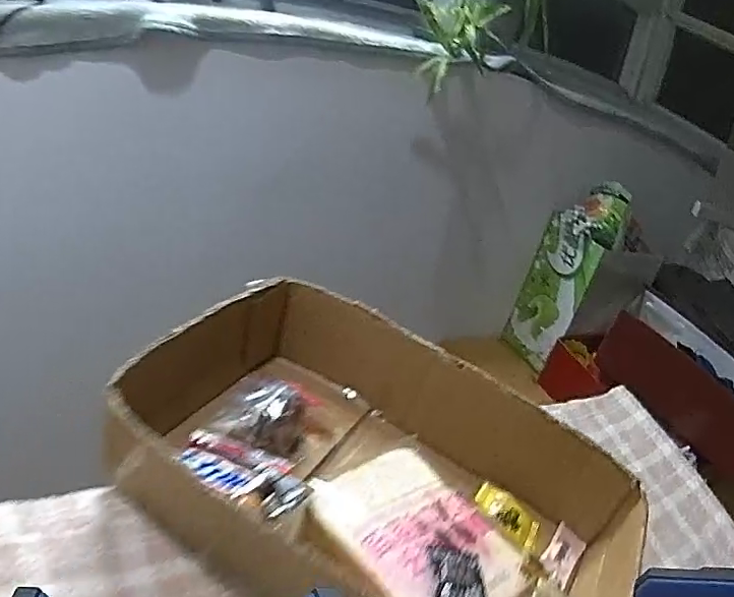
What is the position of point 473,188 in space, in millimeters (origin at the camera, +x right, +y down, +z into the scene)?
(148, -150, 837)

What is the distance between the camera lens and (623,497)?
1.058 ft

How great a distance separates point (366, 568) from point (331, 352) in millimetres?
166

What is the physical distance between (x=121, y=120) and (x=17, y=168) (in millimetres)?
109

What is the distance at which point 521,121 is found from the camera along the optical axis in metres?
0.813

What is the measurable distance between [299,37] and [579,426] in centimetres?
44.3

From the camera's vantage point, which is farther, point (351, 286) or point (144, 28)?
point (351, 286)

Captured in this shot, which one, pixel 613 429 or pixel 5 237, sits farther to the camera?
pixel 5 237

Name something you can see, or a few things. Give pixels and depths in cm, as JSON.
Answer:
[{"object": "green carton", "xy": [571, 267], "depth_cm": 92.4}, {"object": "red box", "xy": [681, 392], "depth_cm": 80.7}]

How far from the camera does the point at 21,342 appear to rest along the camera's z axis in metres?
0.603

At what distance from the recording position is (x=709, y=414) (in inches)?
31.07

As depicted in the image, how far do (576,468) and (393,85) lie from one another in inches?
19.31

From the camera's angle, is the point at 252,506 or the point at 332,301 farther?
the point at 332,301

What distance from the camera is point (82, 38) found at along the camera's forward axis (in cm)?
48.8

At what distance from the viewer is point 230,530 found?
0.234m

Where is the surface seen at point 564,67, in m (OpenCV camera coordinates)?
(0.646, -0.723, 1.791)

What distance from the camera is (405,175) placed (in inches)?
30.22

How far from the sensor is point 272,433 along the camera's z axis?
308 millimetres
